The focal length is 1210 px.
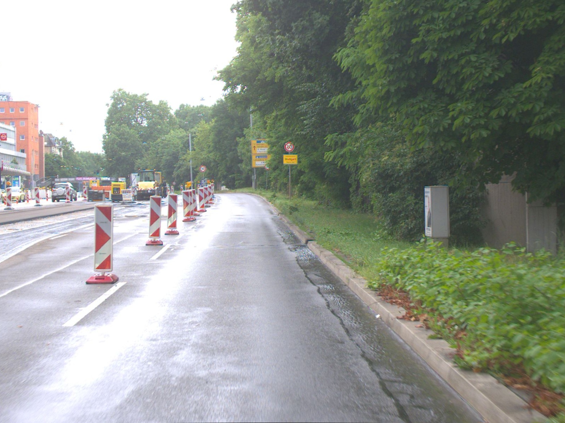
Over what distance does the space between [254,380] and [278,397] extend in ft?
2.50

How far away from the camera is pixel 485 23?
2062cm

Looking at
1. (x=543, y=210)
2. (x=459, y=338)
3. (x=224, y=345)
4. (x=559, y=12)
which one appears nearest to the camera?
(x=459, y=338)

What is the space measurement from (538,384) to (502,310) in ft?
4.58

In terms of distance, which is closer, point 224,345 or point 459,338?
point 459,338

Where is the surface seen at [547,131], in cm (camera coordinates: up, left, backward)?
(130, -434, -1987)

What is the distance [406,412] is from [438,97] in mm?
14596

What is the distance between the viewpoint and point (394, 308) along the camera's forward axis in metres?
13.9

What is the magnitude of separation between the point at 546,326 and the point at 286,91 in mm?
45151

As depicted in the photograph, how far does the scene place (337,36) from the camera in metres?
32.5

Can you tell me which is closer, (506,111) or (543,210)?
(506,111)

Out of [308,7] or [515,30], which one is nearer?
[515,30]

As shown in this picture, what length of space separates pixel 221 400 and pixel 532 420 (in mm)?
2373

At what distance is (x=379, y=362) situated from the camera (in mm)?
10513

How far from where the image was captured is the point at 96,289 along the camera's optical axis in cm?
1750

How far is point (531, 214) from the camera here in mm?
25300

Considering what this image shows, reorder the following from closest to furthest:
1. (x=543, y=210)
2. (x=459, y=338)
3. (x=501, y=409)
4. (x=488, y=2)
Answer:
1. (x=501, y=409)
2. (x=459, y=338)
3. (x=488, y=2)
4. (x=543, y=210)

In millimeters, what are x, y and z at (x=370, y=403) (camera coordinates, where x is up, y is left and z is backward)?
(-1349, -621, -8547)

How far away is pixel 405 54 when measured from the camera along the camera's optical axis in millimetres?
22319

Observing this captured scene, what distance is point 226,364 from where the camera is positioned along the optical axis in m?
10.4

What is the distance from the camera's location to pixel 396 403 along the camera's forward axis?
859 centimetres

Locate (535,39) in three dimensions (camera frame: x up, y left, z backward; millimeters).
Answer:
(2992, -4418, -21146)

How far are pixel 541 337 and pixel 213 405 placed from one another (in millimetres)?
2352
